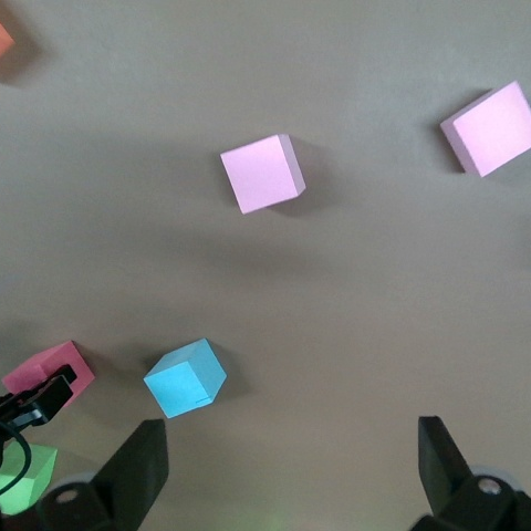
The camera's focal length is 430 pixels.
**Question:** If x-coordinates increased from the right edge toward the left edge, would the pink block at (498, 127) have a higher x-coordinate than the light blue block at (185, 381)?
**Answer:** no

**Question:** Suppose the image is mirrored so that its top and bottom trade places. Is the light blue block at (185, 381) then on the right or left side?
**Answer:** left

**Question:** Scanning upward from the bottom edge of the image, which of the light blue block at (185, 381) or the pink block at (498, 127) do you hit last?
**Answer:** the pink block

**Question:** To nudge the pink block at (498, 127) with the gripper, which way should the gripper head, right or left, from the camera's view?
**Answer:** right

